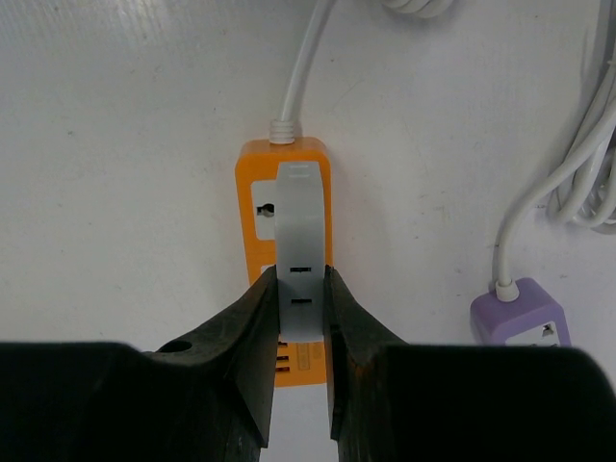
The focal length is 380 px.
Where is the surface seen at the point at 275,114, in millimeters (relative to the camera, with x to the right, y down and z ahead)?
(-22, -64, 210)

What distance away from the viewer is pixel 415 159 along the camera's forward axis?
0.225 m

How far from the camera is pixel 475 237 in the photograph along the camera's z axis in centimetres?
25.0

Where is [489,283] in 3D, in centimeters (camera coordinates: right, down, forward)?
(12.3, 3.8, 26.6)

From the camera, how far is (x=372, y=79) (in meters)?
0.205

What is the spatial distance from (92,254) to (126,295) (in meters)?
0.035

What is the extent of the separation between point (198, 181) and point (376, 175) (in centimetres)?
10.6

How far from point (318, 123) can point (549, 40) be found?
5.21 inches

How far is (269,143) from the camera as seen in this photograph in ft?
0.679

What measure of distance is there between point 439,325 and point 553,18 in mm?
203

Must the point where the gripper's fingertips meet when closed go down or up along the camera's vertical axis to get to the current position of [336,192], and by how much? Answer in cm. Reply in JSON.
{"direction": "up", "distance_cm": 4.1}

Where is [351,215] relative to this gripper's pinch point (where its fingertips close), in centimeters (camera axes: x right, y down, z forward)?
(2.8, -2.7, 8.9)

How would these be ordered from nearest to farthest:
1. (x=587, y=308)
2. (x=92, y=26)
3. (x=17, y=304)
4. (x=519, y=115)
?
1. (x=92, y=26)
2. (x=519, y=115)
3. (x=17, y=304)
4. (x=587, y=308)

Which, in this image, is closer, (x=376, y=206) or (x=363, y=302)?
(x=376, y=206)

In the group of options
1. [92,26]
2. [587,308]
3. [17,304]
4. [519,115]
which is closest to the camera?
[92,26]

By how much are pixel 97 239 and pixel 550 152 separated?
0.284 meters

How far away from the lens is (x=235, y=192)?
0.227 m

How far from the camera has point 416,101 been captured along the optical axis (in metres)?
0.211

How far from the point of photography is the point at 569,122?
0.726 ft

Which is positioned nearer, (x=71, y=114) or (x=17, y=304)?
(x=71, y=114)

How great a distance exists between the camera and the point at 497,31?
0.652 feet

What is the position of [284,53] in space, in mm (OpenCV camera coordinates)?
(-16, -92, 197)

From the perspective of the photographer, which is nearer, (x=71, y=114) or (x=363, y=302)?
(x=71, y=114)

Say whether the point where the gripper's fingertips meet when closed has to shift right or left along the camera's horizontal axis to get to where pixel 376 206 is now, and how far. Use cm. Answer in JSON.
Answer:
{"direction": "right", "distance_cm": 4.4}

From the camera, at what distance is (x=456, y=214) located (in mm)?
242

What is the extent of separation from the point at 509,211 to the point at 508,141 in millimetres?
47

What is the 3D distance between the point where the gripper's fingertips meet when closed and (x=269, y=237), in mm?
62
